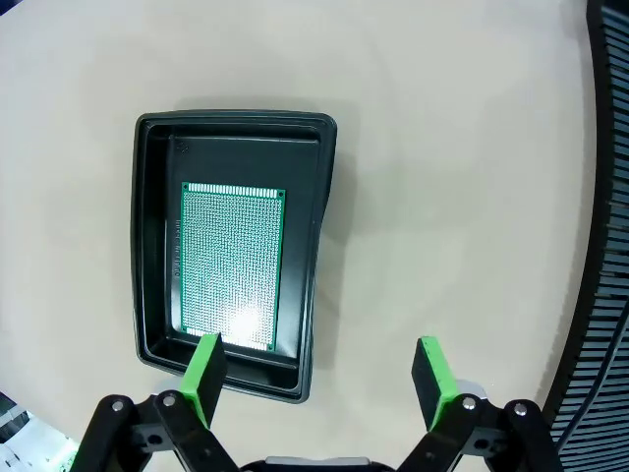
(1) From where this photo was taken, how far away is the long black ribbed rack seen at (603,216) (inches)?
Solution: 7.0
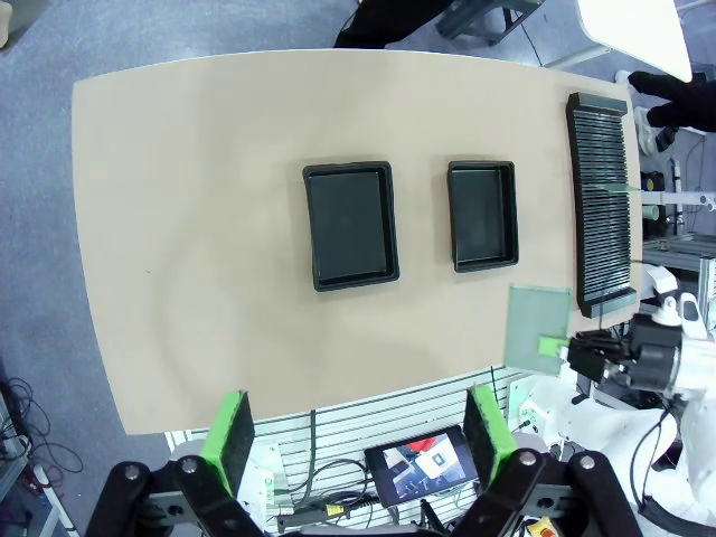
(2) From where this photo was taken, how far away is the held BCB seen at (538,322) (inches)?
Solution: 18.7
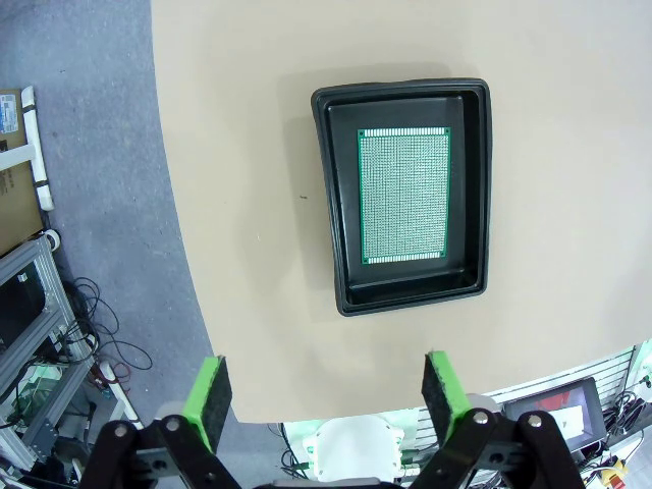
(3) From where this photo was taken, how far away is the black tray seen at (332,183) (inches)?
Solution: 10.6
